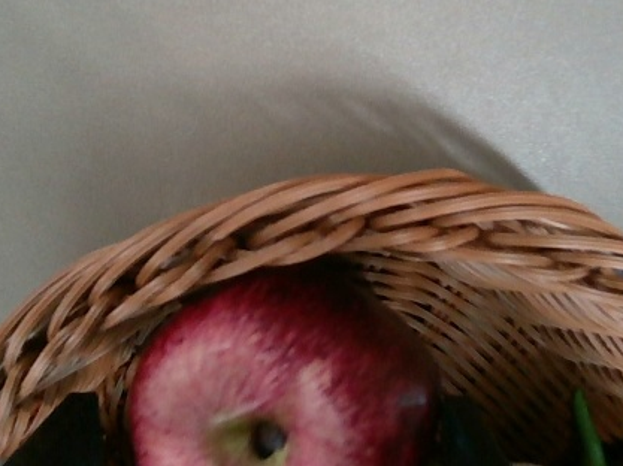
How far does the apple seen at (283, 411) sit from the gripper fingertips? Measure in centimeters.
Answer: approx. 5.0 cm
